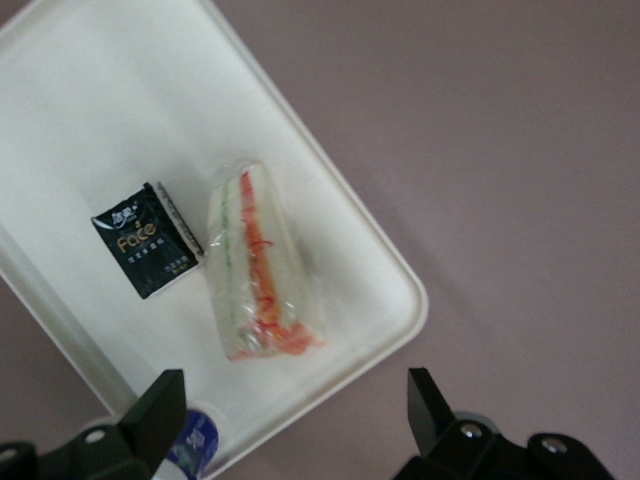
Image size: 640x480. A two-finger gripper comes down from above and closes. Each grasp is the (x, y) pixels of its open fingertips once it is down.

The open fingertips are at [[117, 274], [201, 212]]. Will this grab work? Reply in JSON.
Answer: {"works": true}

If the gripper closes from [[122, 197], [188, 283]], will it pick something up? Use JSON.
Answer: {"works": true}

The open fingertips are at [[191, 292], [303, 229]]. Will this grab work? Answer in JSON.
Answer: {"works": true}

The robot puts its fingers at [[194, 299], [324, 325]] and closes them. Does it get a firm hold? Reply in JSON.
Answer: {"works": true}

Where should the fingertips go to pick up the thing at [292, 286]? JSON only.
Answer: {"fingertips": [[203, 289], [302, 254]]}

